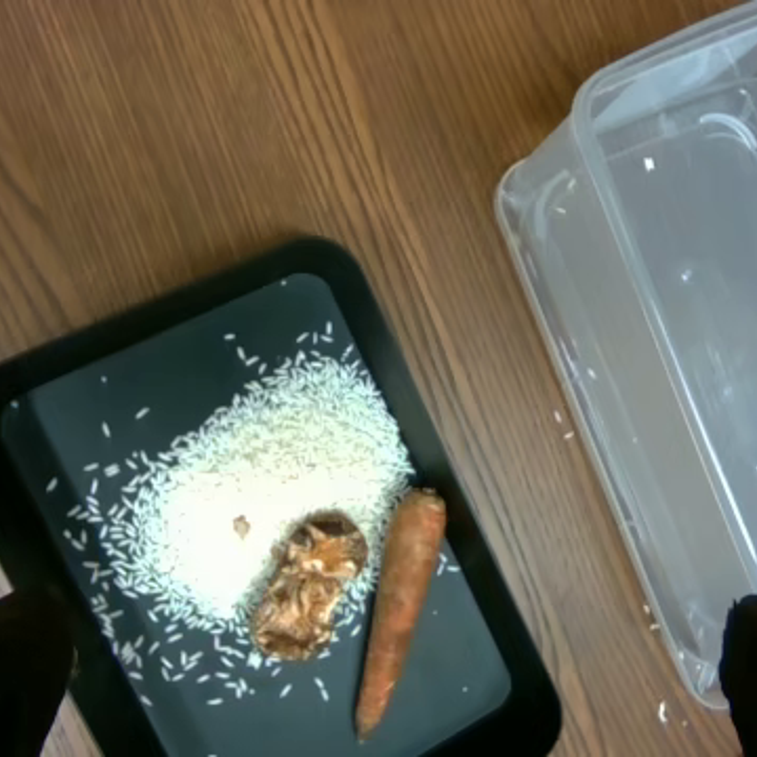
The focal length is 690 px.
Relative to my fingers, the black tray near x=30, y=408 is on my left.
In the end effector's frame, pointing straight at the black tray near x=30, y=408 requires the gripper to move down.
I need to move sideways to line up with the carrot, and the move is 9 mm right.
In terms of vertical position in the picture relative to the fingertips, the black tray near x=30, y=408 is further up.
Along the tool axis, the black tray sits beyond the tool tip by 202 mm.
